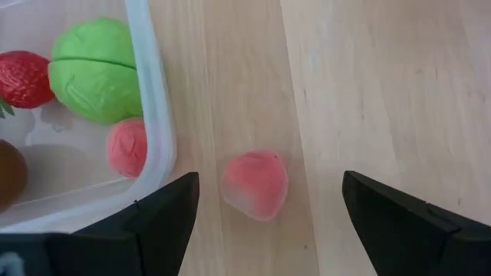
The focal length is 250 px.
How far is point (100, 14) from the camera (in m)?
0.162
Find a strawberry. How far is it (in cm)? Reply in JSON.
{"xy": [22, 77], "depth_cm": 12.7}
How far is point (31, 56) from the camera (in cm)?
13.2
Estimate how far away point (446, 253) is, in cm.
5.6
